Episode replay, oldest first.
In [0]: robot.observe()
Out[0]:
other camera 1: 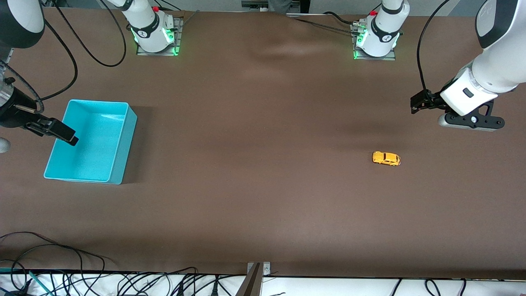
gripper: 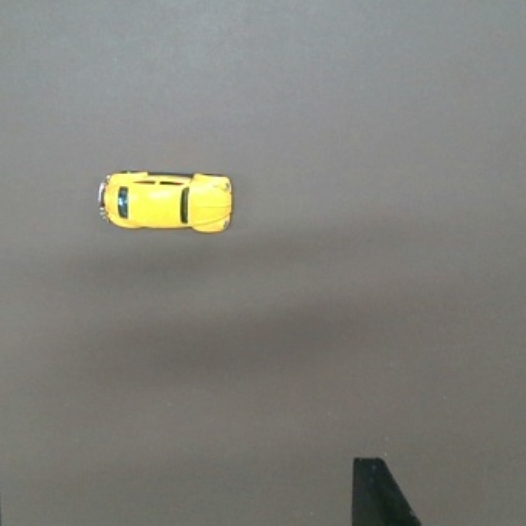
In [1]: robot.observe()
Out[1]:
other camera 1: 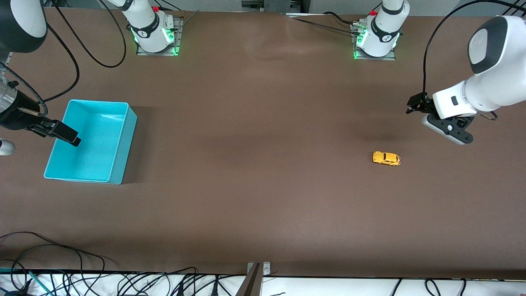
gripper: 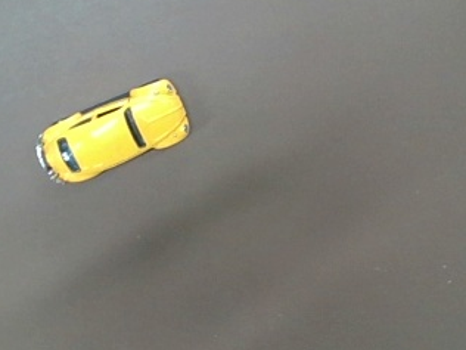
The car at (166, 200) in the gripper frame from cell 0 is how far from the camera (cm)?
47.7 centimeters

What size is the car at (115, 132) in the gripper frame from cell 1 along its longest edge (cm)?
11.3 centimeters

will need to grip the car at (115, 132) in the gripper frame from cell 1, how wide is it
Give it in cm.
4.4 centimeters

